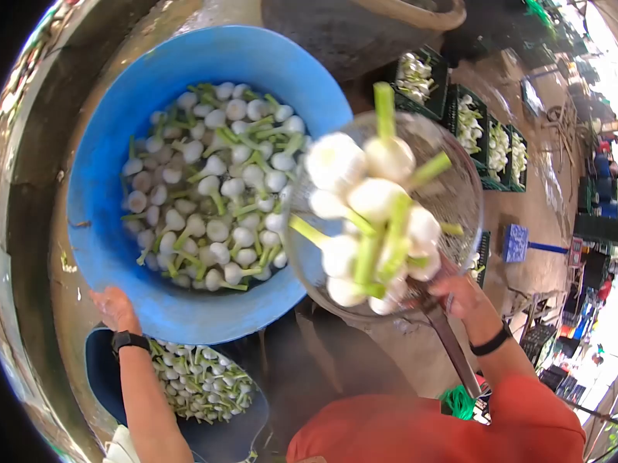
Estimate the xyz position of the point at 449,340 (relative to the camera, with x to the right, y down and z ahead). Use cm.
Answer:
(21.9, 17.7, 30.1)

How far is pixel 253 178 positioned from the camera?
1.837 ft

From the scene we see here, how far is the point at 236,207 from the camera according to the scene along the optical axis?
552mm

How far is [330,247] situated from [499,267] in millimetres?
2014

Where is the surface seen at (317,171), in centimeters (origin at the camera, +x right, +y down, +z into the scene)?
(0.8, -5.7, 21.8)

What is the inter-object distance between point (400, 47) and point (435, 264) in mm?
647

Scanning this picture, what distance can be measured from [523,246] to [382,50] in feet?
7.002

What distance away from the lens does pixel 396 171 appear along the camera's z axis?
0.231m

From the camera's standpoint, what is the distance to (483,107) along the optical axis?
105.2 cm

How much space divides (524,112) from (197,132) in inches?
122.77

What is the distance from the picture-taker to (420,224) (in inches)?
8.58

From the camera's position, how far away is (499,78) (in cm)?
139.9

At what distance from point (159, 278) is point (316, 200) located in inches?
20.61

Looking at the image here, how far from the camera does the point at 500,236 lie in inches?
58.68

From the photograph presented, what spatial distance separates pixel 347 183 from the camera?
212 mm

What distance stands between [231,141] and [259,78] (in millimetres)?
175

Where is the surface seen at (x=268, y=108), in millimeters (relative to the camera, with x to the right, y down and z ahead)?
(-112, -318, 555)

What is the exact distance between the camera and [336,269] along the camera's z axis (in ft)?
0.812
